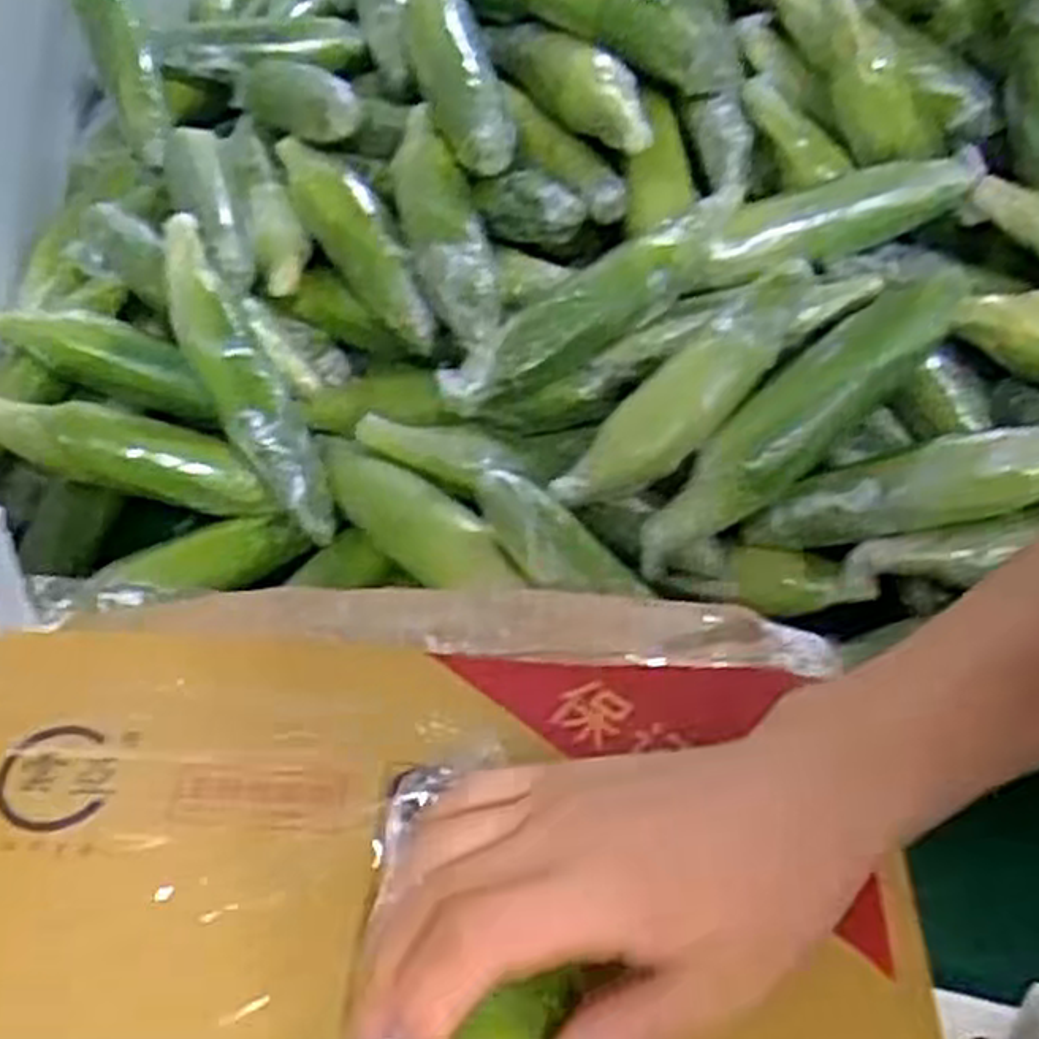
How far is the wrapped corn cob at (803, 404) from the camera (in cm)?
76.3
